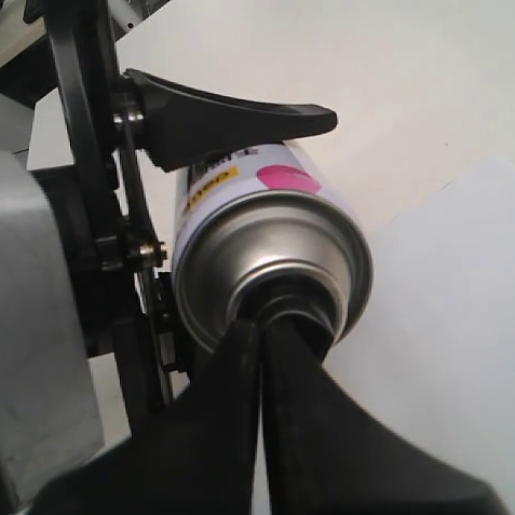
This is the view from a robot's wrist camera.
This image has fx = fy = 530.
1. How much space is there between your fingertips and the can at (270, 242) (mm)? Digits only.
45
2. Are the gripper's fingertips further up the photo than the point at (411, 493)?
yes
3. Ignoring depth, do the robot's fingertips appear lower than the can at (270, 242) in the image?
yes
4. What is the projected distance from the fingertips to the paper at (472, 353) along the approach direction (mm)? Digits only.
115
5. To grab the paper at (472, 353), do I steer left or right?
right
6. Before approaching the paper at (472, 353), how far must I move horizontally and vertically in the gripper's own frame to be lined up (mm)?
right: 102, then down: 65
